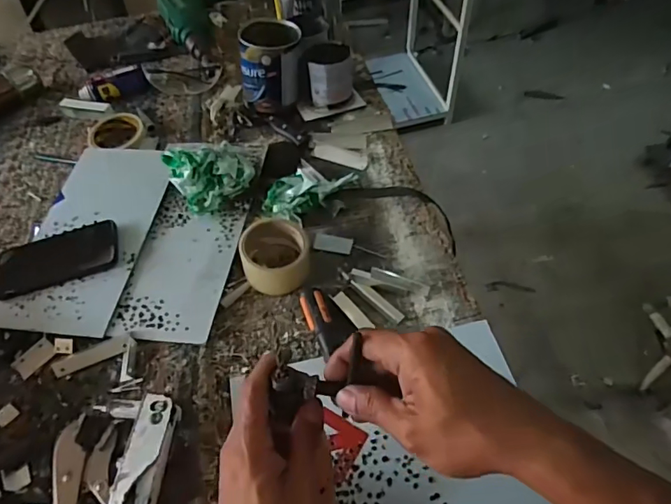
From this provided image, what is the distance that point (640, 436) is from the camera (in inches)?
52.97

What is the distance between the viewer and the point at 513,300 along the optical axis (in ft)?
5.624

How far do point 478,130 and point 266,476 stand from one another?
84.89 inches

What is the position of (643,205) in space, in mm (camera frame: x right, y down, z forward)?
(1136, -173, 1866)

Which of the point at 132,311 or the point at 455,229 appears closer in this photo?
the point at 132,311

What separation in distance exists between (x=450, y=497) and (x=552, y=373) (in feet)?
4.267

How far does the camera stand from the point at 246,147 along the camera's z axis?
76.5 centimetres

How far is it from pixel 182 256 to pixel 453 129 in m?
1.860

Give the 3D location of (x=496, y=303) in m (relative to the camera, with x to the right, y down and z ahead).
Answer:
(0.555, 0.177, 1.729)

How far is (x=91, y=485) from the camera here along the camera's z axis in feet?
1.552

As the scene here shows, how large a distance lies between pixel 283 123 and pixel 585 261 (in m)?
1.427

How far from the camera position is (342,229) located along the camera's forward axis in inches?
26.54

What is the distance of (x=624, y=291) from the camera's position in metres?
1.585

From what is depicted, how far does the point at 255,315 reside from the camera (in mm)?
603

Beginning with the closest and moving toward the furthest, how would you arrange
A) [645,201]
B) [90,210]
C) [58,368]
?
[58,368], [90,210], [645,201]

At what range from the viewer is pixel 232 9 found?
1088 millimetres

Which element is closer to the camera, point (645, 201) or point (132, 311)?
point (132, 311)

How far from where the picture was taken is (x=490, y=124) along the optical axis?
2.265 m

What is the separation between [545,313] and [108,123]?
154.8 cm

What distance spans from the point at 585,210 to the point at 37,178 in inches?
73.83

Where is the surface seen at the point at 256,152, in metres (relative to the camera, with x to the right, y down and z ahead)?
(-0.126, -0.157, 0.756)

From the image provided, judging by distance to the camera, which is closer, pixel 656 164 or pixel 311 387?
pixel 311 387

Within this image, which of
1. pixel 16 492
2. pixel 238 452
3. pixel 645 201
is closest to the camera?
pixel 238 452
